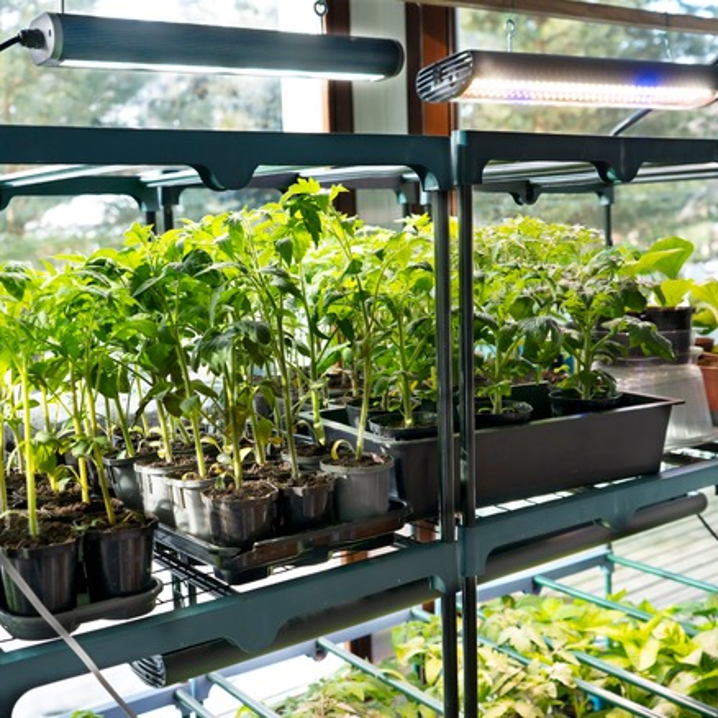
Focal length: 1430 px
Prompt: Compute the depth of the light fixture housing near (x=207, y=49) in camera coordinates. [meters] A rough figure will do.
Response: It's 1.8 m away.

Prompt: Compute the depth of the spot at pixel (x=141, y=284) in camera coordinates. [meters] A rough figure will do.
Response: It's 1.8 m away.

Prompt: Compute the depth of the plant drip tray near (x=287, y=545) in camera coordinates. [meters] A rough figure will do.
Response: It's 1.8 m away.

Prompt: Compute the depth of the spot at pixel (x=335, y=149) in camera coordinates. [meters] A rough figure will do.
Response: It's 1.8 m away.

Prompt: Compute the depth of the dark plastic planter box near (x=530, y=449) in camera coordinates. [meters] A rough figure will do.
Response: It's 2.1 m away.

